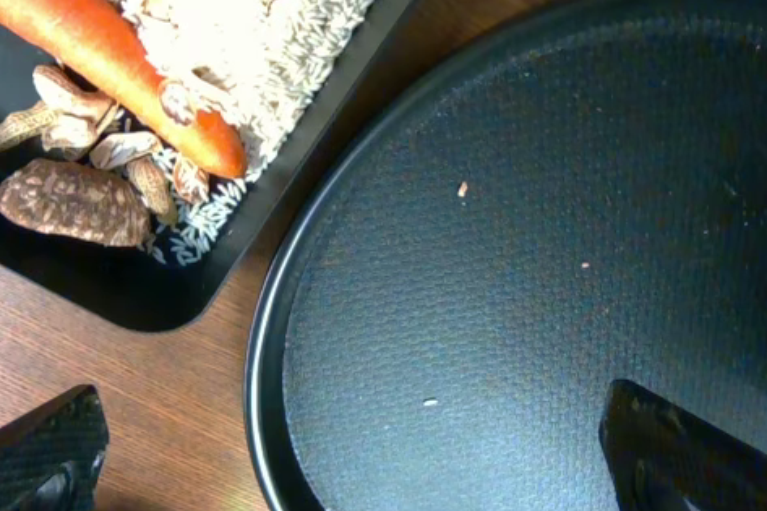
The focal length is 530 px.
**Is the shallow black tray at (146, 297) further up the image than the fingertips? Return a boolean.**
True.

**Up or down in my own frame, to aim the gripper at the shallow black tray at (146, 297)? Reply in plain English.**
In the gripper's frame, the vertical direction toward the shallow black tray at (146, 297) is down.

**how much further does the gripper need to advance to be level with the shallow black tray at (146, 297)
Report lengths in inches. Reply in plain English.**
In the pointing direction, the distance still to close between the jaws and the shallow black tray at (146, 297) is 4.0 in.

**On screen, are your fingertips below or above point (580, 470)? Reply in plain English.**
The fingertips appear above point (580, 470) in the image.

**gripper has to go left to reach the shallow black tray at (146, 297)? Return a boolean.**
true

